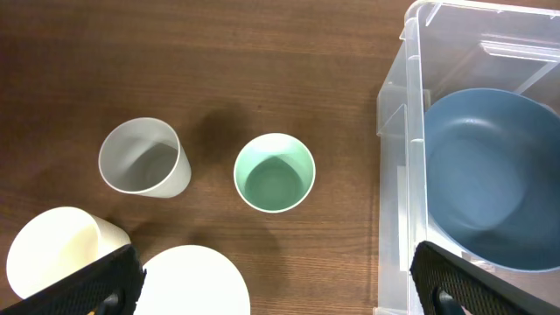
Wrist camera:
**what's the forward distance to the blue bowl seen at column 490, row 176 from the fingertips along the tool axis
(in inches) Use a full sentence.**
The remaining forward travel before the fingers are even with the blue bowl seen at column 490, row 176 is 9.5in.

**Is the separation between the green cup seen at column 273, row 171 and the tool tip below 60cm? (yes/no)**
Yes

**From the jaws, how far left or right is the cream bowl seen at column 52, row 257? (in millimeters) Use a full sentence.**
To line the gripper up with the cream bowl seen at column 52, row 257, it needs to move 226mm left.

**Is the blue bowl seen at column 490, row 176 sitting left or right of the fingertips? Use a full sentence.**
With the gripper as reference, the blue bowl seen at column 490, row 176 sits to the right.

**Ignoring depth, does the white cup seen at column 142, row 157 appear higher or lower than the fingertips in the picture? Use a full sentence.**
In the picture, the white cup seen at column 142, row 157 appears higher than the fingertips.

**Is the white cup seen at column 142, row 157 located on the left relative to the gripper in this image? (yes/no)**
Yes

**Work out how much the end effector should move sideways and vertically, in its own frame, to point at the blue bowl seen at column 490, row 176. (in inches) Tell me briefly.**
It's 10.5in right and 4.2in down in the gripper's frame.

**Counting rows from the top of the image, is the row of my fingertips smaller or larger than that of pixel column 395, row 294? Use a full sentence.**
The row number is smaller for the fingertips.

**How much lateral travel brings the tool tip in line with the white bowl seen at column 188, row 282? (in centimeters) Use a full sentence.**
For the fingers to line up with the white bowl seen at column 188, row 282, the hand should shift 9.9cm left.

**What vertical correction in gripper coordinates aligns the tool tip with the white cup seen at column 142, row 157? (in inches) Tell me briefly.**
Move 2.9in down.

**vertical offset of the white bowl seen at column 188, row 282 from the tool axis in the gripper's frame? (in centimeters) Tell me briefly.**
Shift 18.3cm down.

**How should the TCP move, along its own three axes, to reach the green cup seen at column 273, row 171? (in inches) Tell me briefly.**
The gripper should go 0.3in left, 3.8in down and 9.3in forward.

